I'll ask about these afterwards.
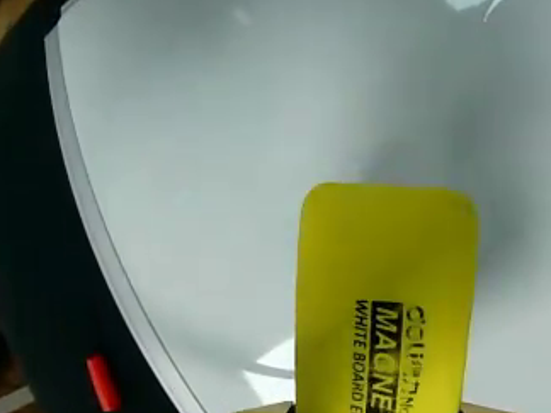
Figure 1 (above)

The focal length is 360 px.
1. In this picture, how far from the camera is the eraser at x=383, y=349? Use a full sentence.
In this image, the depth of the eraser at x=383, y=349 is roughly 0.080 metres.
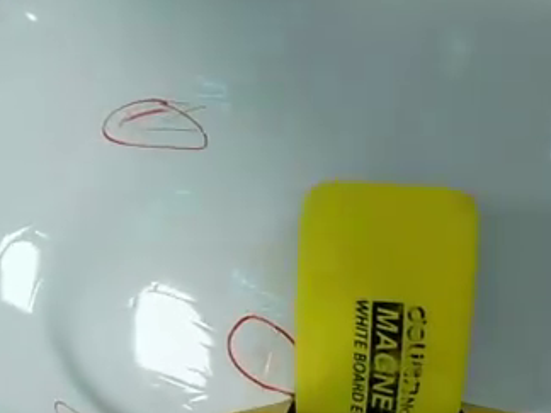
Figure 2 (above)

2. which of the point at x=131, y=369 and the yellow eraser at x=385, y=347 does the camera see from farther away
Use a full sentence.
Of the point at x=131, y=369 and the yellow eraser at x=385, y=347, the one farther from the camera is the point at x=131, y=369.
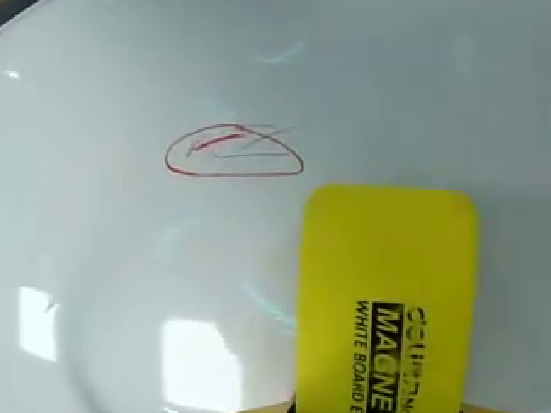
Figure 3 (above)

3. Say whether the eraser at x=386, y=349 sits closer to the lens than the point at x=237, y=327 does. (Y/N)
Y
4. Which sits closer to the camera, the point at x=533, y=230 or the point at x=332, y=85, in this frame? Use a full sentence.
Comparing the point at x=533, y=230 with the point at x=332, y=85, the nearer to the camera is the point at x=533, y=230.
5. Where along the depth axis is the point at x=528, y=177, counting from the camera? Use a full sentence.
Judging by eye, the point at x=528, y=177 is 0.106 metres from the camera.
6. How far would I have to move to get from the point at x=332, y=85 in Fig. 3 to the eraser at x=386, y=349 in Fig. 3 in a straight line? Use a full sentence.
The point at x=332, y=85 in Fig. 3 and the eraser at x=386, y=349 in Fig. 3 sit about 0.099 metres from each other.
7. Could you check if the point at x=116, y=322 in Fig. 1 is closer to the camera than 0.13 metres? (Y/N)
N
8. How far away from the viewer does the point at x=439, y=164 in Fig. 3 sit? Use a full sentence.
The range from the camera to the point at x=439, y=164 in Fig. 3 is 0.116 metres.
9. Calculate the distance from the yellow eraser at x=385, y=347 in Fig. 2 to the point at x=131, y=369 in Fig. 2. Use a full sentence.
The 3D distance between the yellow eraser at x=385, y=347 in Fig. 2 and the point at x=131, y=369 in Fig. 2 comes to 0.112 metres.
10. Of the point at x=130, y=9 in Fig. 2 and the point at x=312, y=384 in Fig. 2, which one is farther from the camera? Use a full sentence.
Ranking the point at x=312, y=384 in Fig. 2 and the point at x=130, y=9 in Fig. 2 by depth, the farther comes out as the point at x=130, y=9 in Fig. 2.
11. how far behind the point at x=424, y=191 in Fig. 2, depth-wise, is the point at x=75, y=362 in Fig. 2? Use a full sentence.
Relative to the point at x=424, y=191 in Fig. 2, the point at x=75, y=362 in Fig. 2 is further back by 0.060 metres.
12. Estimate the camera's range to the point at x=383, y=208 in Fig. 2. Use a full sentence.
The point at x=383, y=208 in Fig. 2 appears at a camera distance of 0.086 metres.
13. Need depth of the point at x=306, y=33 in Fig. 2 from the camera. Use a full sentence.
From the lens, the point at x=306, y=33 in Fig. 2 is about 0.140 metres away.
